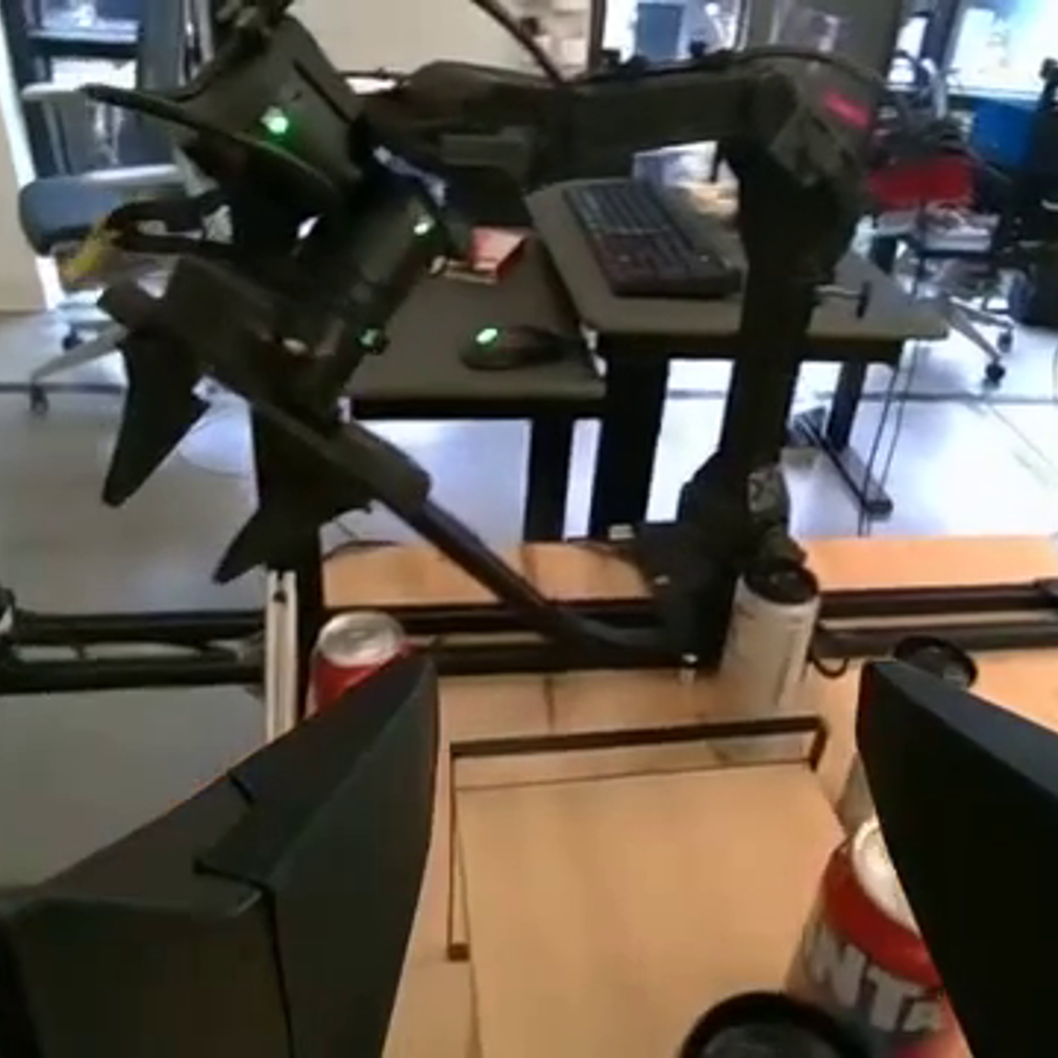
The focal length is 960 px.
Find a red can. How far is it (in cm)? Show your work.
Position in the image: (362, 636)
Edges: (313, 673), (393, 618)
Apparent size = √((393 - 313)² + (673 - 618)²) = 97 px
True size ≈ 6.3 cm
Distance = focal length · true size / apparent size = 960 · 6.3 / 97 = 62.4 cm
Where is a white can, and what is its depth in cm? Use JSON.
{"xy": [780, 598], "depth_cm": 65.6}
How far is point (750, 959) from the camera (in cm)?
42.9
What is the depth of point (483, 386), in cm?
110.3
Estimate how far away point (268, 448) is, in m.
0.439
